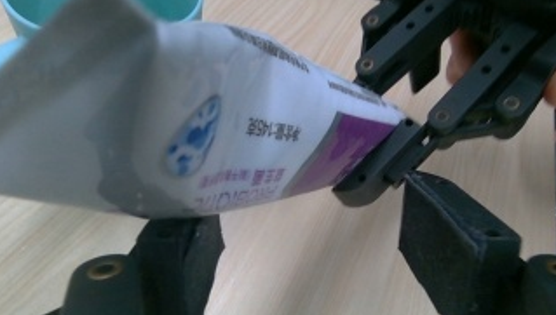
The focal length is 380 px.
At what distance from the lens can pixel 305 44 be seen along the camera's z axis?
1.214ft

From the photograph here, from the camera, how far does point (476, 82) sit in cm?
14.1

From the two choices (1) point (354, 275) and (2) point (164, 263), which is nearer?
(2) point (164, 263)

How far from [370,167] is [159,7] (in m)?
0.158

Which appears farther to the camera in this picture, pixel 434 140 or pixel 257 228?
pixel 257 228

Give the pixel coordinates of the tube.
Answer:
(168,133)

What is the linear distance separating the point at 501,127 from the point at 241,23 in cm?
28.2

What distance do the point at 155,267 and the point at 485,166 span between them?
11.88 inches

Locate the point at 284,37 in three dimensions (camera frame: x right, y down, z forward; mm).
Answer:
(6, -115, 368)

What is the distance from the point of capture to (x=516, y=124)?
136mm

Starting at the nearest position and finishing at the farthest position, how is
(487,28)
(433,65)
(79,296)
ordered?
(79,296) → (487,28) → (433,65)

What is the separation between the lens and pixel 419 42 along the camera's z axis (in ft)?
0.546

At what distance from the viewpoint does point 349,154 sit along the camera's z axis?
0.418 ft

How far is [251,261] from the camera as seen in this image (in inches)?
8.44

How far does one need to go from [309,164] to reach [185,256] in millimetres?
46

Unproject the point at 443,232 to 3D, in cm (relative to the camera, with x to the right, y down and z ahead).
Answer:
(3.2, 1.5, 7.3)

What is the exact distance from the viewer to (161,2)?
0.718ft

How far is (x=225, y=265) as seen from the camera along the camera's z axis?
0.210m
